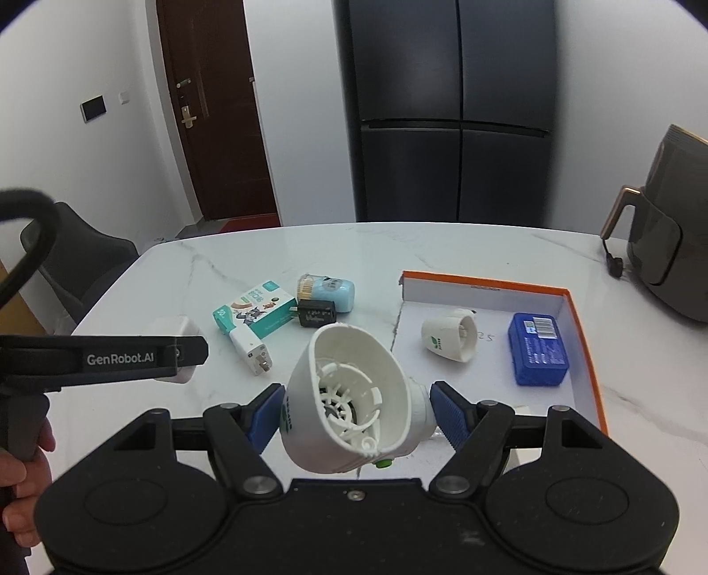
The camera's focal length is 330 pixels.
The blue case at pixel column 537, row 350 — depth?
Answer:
Approximately 32.4 centimeters.
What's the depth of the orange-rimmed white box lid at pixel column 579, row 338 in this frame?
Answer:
The camera is 31.9 centimeters from the orange-rimmed white box lid at pixel column 579, row 338.
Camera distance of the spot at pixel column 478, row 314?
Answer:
Estimated at 42.1 centimeters.
